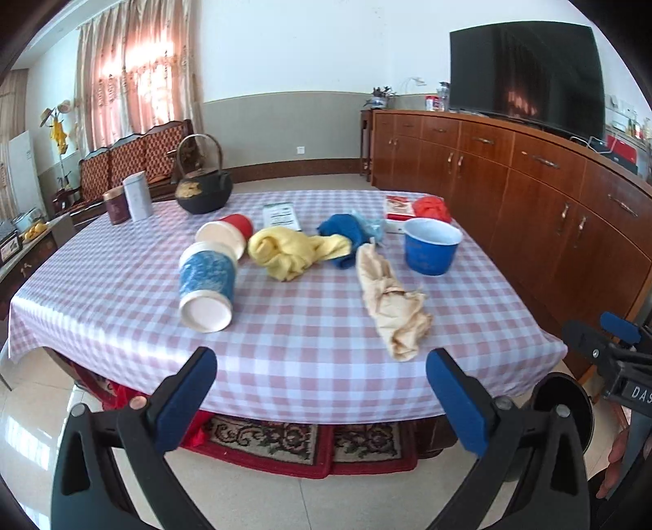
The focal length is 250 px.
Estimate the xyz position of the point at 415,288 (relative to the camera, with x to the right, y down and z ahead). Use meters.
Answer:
(0.119, 0.012, 0.291)

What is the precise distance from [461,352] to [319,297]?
16.5 centimetres

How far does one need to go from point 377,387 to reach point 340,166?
2799mm

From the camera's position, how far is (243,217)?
367 mm

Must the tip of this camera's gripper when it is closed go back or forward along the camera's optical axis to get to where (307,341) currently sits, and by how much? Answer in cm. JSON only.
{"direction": "forward", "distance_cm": 10.0}

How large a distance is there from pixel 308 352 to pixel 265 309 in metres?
0.078

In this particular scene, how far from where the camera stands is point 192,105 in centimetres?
186.7

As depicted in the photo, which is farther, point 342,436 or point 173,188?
point 173,188

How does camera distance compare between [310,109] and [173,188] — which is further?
[310,109]

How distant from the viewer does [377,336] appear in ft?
0.760

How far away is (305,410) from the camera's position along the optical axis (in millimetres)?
233

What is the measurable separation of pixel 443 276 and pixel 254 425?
47.7 cm

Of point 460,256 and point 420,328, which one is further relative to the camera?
point 460,256

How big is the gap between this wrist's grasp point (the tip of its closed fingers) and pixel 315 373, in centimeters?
9.5

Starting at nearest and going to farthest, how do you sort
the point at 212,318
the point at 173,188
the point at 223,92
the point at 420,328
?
the point at 420,328, the point at 212,318, the point at 173,188, the point at 223,92

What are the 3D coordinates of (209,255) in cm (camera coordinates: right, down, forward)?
(-11.7, -2.4, 24.9)

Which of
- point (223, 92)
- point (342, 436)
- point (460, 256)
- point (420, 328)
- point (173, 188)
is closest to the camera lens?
point (420, 328)

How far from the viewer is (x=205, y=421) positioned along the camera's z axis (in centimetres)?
45.1

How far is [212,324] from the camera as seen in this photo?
23.6cm

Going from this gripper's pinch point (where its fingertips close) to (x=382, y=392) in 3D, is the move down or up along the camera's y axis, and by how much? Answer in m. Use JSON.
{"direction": "down", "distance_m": 0.072}

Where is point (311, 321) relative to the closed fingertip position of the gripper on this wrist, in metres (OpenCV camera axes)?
(-0.007, 0.009, 0.121)

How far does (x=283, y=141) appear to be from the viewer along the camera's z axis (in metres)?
2.371

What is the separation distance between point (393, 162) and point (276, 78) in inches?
60.44

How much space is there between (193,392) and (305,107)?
9.133 feet

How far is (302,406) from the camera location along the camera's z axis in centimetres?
22.8

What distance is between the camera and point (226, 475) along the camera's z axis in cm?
43.7

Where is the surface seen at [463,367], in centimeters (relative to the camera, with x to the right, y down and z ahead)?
(14.0, 8.6, 20.1)
